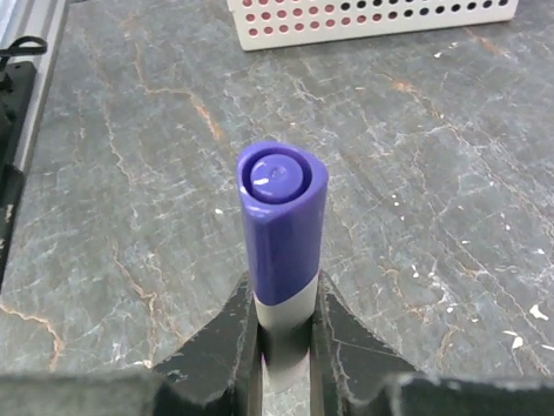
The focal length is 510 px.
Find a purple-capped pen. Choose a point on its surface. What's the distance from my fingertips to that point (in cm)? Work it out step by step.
Where the fingertips would meet: at (289, 281), depth: about 15.0 cm
Purple-capped pen: at (281, 174), depth: about 6.6 cm
Ahead = object depth - fingertip depth = 6.6 - 15.0 = -8.4 cm
Right of the fingertips: about 0.0 cm
Down from the fingertips: about -2.3 cm
Straight-line distance = sqrt(ahead^2 + right^2 + down^2) = sqrt((-8.4)^2 + 0.0^2 + (-2.3)^2) = 8.7 cm
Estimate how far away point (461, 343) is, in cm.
30.1
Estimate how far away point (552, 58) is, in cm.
45.2
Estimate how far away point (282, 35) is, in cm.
48.9
